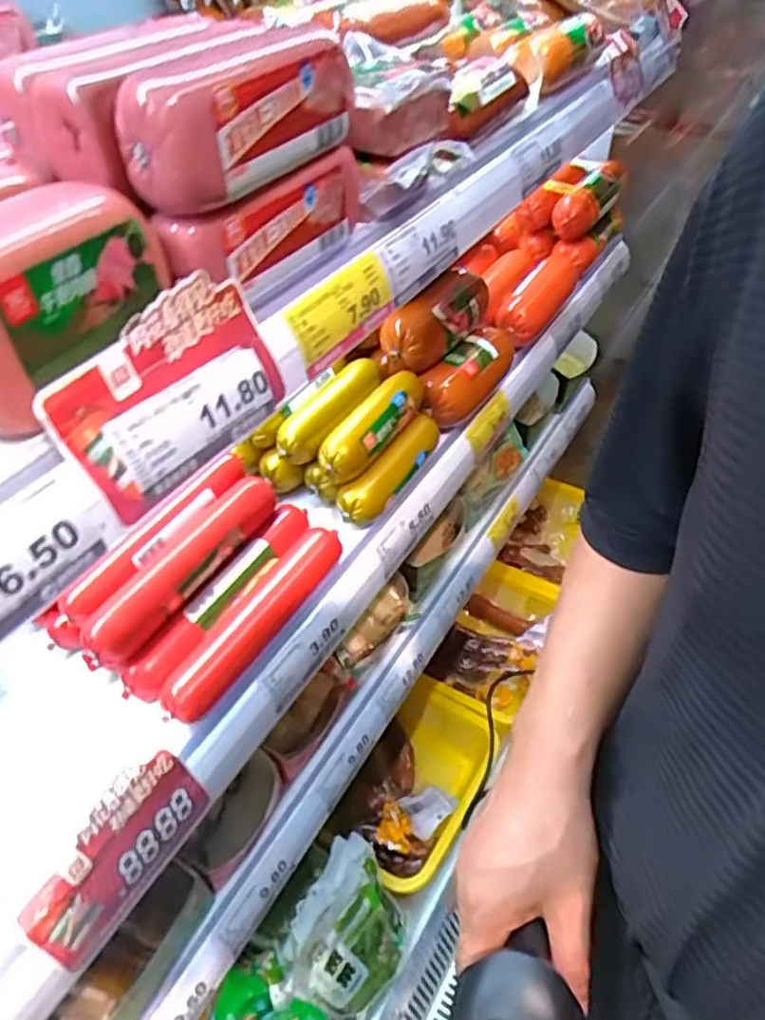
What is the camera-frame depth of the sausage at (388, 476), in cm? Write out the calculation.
Edge pixels: (345, 516), (438, 427)
Actual size parallel to the image plane ≈ 11.5 cm
Size in the image = sqrt((438 - 345)^2 + (516 - 427)^2) = 129 px
Focal length ≈ 670 px
Distance = focal length * actual size / size in the image = 670 * 11.5 / 129 = 59.7 cm
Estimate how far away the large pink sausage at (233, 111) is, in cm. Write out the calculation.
Edge pixels: (120, 155), (352, 81)
Actual size parallel to the image plane ≈ 11.4 cm
Size in the image = sqrt((352 - 120)^2 + (155 - 81)^2) = 244 px
Distance = focal length * actual size / size in the image = 670 * 11.4 / 244 = 31.3 cm
